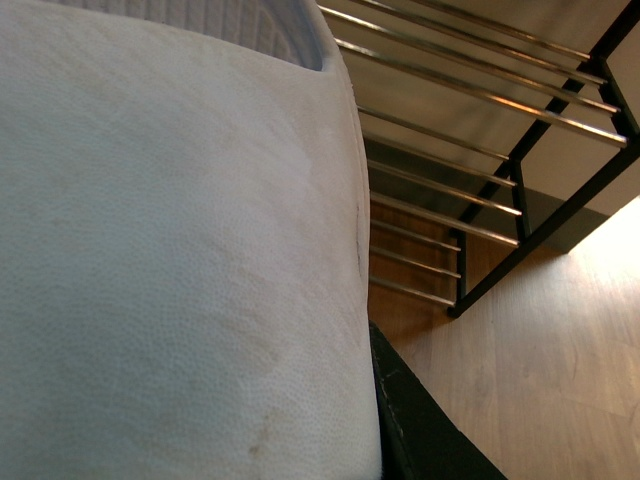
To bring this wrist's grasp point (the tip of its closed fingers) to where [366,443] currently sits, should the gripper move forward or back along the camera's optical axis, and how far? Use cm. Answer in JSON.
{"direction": "back", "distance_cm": 3.5}

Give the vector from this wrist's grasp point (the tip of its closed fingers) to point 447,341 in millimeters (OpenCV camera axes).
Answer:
(197, 134, 540)

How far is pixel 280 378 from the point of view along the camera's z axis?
0.197ft

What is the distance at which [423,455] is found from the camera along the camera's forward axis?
6.0cm

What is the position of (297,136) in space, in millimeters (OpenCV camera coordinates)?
(-4, -20, 73)

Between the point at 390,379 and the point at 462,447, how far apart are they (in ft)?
0.052

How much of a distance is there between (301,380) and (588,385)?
2.488 feet

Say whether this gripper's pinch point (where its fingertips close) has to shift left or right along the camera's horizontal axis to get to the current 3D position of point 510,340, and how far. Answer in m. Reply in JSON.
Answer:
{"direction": "right", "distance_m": 0.310}

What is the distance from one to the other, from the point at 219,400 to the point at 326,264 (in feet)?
0.090

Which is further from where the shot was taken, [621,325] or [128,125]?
[621,325]

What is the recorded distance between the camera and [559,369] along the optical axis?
0.649m

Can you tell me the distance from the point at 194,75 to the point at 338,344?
0.172 ft

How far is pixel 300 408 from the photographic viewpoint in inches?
2.39

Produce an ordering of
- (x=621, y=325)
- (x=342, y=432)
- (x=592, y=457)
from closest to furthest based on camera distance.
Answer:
(x=342, y=432), (x=592, y=457), (x=621, y=325)

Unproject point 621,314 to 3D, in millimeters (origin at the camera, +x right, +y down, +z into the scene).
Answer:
(557, 129, 730)

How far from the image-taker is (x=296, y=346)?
0.063m

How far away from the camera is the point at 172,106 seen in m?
0.064

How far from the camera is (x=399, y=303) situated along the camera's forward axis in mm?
665

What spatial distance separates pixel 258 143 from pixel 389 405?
1.97 inches

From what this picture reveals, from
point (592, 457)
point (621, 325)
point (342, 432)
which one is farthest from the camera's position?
point (621, 325)

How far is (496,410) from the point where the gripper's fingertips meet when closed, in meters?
0.602

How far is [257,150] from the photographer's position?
2.64 inches

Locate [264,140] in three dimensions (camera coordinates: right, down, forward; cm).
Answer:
(-1.0, -1.8, 6.8)

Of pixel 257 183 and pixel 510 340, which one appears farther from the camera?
pixel 510 340

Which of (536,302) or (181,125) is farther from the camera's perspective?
(536,302)

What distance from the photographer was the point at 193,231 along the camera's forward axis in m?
0.060
